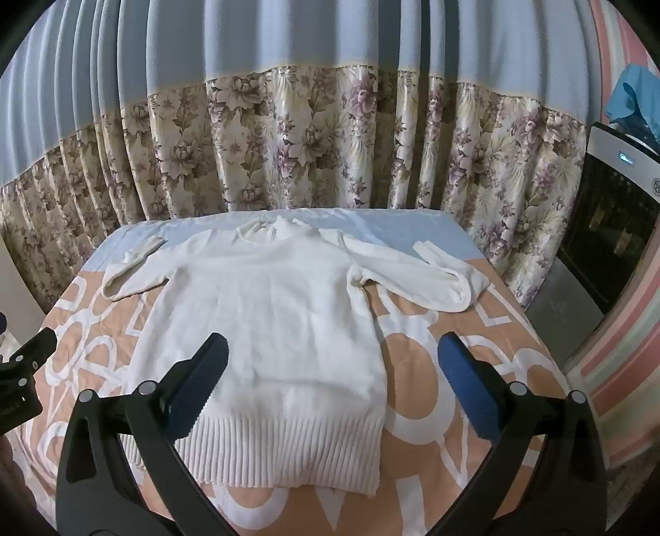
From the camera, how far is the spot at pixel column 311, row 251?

Roughly 47.7cm

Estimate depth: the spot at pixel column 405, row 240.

Roughly 54.5cm

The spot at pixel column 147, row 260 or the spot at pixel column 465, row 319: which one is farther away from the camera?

The spot at pixel column 147, row 260

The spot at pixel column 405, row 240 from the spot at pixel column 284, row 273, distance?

Roughly 27.5cm

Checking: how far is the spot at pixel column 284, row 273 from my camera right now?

Roughly 44.6cm

